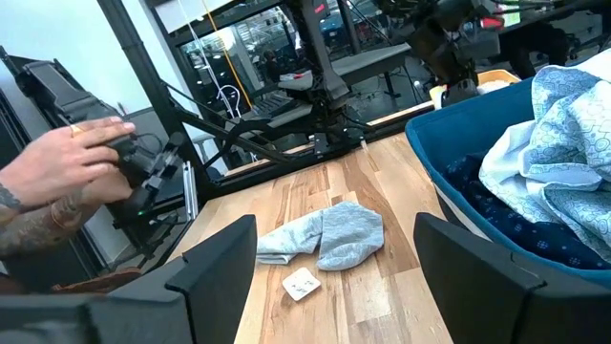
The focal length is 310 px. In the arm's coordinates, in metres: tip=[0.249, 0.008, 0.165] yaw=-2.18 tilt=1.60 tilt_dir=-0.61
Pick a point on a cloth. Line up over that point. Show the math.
Cloth: at (342, 225)
Where the gripper would land: below the picture
Offset right in the picture ≈ -0.028 m
Offset up in the picture ≈ 0.278 m
Picture right, in the arm's axes = (cos(yaw), sin(yaw)) = (cos(-2.18), sin(-2.18)) = (-0.572, -0.820)
Picture up, in the arm's axes = (-sin(yaw), cos(yaw)) = (0.820, -0.572)
Move = offset right × picture right + offset up × picture up = -0.028 × (-0.572, -0.820) + 0.278 × (0.820, -0.572) = (0.244, -0.136) m
Goal = tip + move = (0.249, 0.008) + (0.244, -0.136) = (0.493, -0.128) m
Distance to move = √(0.244² + (-0.136)²) = 0.279 m
Lined up to begin with (within 0.02 m)? 0.279 ≥ 0.02, so no
